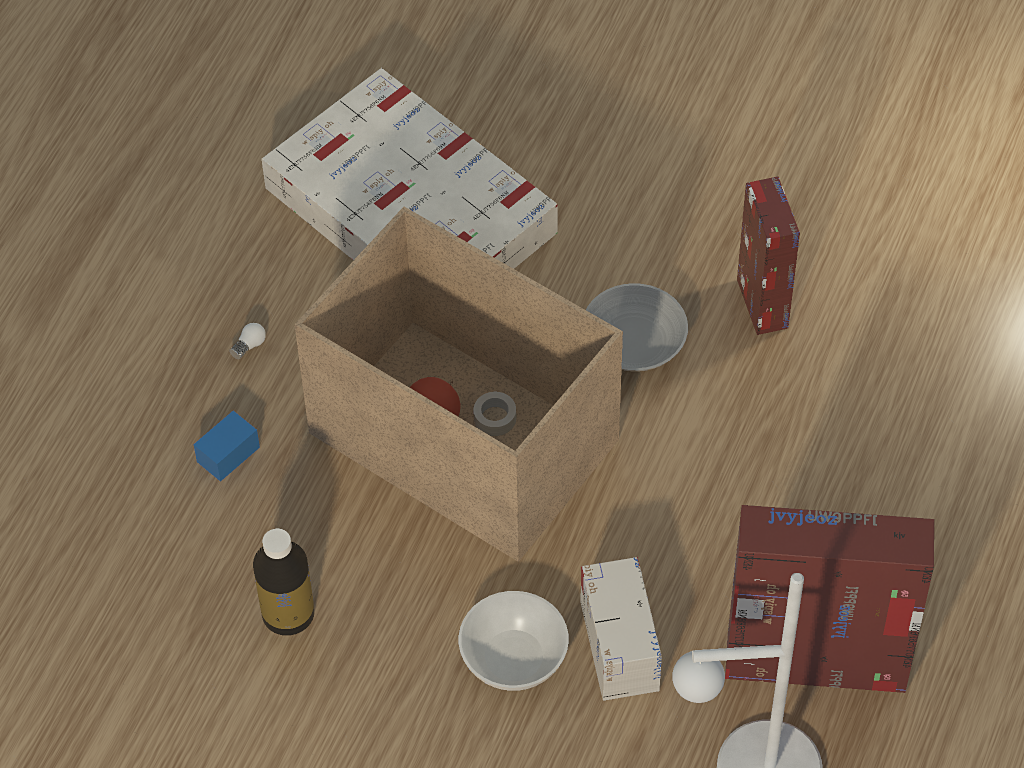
Operator: Report the depth value at the block at (226, 445).
[A] 318 centimeters
[B] 105 centimeters
[C] 553 centimeters
[D] 183 centimeters
Robot: [A] 318 centimeters
Operator: How far does the camera sit from the box at (767, 255)?
[A] 317 centimeters
[B] 147 centimeters
Robot: [A] 317 centimeters
Operator: At what distance from the camera does the surface at (282, 569) appear?
[A] 298 centimeters
[B] 141 centimeters
Robot: [A] 298 centimeters
Operator: What's the z-distance of the surface at (485, 245) from the camera?
[A] 331 centimeters
[B] 166 centimeters
Robot: [A] 331 centimeters
Operator: Work out how far the bottle at (283, 584) is from the camera's viewpoint.
[A] 32 centimeters
[B] 141 centimeters
[C] 299 centimeters
[D] 67 centimeters
Robot: [C] 299 centimeters
Operator: Need to know the nearer one: the surface at (470, 715) or the surface at (73, 103).
[A] the surface at (470, 715)
[B] the surface at (73, 103)
Robot: [A] the surface at (470, 715)
Operator: Could you tell me how far apart the bottle at (283, 584) and the block at (226, 445) really are?
[A] 25 centimeters
[B] 43 centimeters
Robot: [A] 25 centimeters
Operator: How far is the surface at (435, 448) from where the picture was taken?
[A] 585 centimeters
[B] 1120 centimeters
[C] 160 centimeters
[D] 306 centimeters
Robot: [D] 306 centimeters
